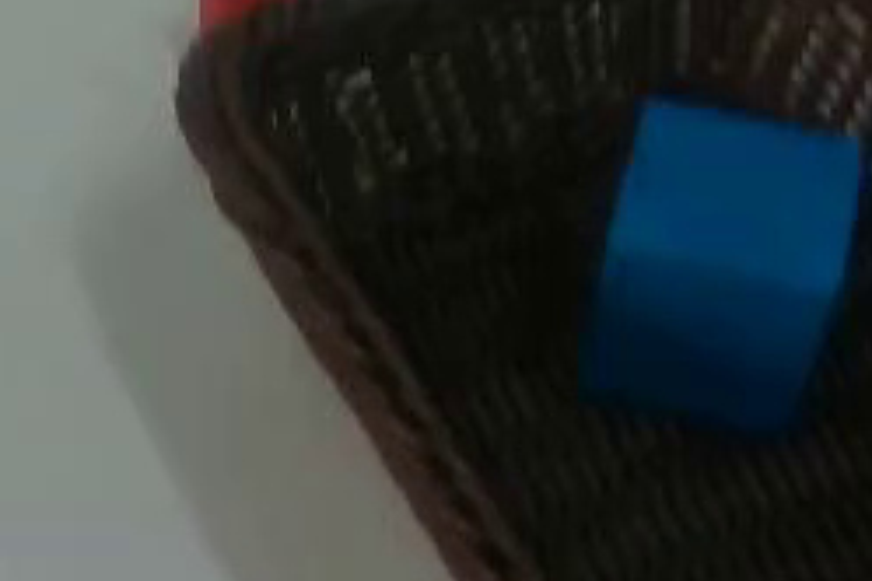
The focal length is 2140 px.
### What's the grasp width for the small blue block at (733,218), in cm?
About 4.9 centimeters, judging by the image.

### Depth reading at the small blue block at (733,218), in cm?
Around 46.5 centimeters.

